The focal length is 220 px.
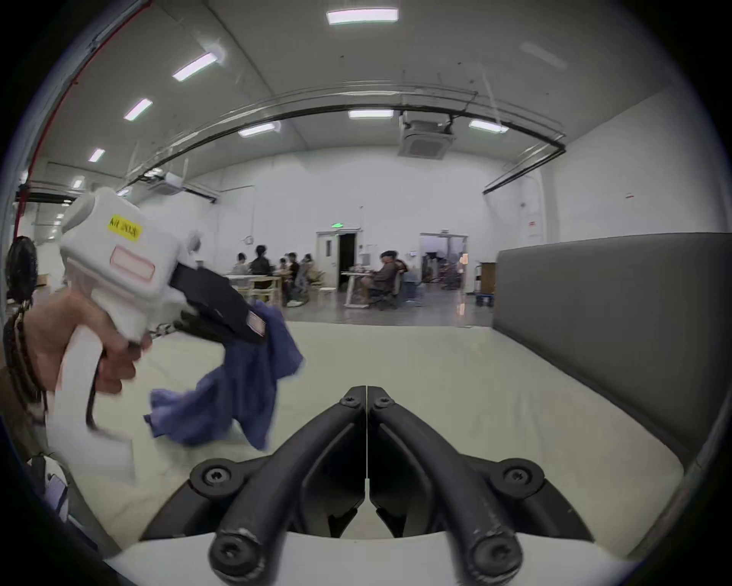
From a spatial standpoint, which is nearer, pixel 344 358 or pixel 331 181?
pixel 344 358

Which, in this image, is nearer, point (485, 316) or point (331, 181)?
point (485, 316)

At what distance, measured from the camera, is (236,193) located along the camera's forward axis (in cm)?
699.8

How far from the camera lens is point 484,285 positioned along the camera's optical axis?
509.0 centimetres

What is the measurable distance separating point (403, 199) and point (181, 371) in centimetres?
736.5

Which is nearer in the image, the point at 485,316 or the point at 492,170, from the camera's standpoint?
the point at 485,316

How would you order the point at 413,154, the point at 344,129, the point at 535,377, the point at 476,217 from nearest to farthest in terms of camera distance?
1. the point at 535,377
2. the point at 413,154
3. the point at 344,129
4. the point at 476,217

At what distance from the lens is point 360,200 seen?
686.6cm

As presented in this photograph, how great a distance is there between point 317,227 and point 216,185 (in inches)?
204.01

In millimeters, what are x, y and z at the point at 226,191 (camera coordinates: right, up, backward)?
(-5662, 4118, -7005)

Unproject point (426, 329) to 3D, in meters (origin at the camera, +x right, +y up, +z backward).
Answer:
(0.368, -0.223, -1.278)

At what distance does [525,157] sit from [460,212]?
349.1 centimetres

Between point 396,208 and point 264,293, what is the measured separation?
5044mm

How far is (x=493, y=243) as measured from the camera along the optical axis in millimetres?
6689

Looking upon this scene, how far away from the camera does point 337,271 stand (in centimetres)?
716.8

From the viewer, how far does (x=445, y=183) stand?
6603 mm

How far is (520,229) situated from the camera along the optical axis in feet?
21.101

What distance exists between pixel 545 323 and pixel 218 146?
364.15 inches

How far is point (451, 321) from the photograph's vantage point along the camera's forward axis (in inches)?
143.23

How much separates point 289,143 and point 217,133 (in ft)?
8.564

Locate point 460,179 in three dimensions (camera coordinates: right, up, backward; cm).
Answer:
(334.4, 402.6, -651.8)

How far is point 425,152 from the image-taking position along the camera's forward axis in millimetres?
3708

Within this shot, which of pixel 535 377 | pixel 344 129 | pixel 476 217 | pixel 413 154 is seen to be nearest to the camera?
pixel 535 377
